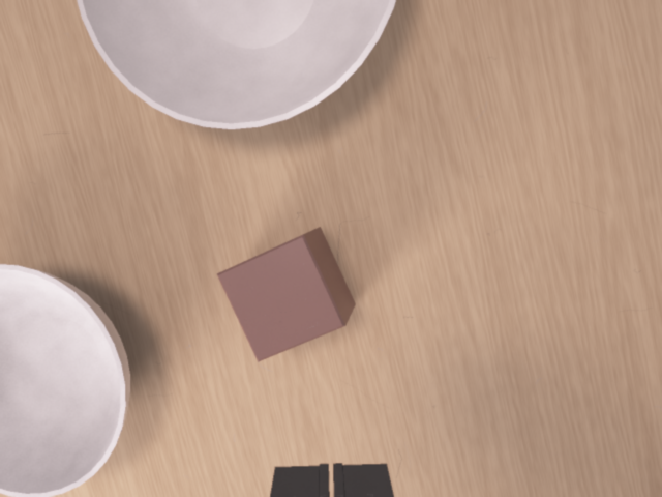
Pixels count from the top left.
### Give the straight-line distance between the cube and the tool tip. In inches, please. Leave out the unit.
6.8

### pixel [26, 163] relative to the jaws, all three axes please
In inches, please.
left: 7.9 / up: 2.8 / forward: 10.1

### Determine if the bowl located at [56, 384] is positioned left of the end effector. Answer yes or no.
Yes.

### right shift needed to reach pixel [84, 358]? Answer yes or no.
No.

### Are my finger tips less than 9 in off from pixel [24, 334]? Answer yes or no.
No.

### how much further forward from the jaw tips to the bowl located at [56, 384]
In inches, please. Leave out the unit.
9.8

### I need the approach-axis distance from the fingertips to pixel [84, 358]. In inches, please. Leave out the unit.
9.7

